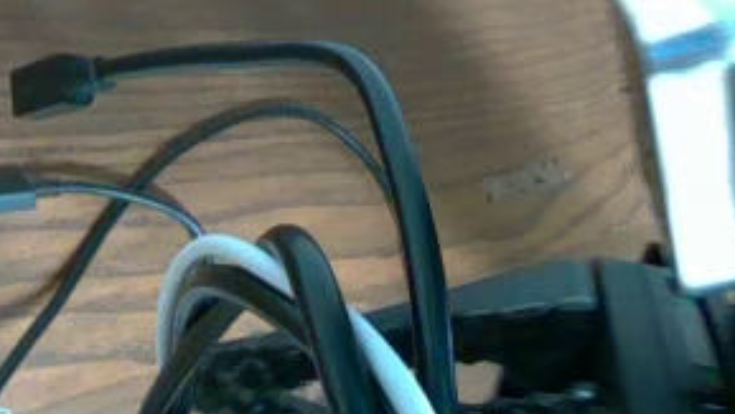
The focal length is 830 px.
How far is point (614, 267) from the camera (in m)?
0.167
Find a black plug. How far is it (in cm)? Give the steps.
Position in the image: (54, 85)
Edges: (12, 94), (94, 75)
Apparent span = √((94 - 12)² + (94 - 75)²) = 84 px
Physical span ≈ 2.8 cm
Distance from the camera = focal length · physical span / apparent span = 830 · 2.8 / 84 = 27.7 cm
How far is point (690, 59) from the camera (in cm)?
9.9
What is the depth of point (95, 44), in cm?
30.3
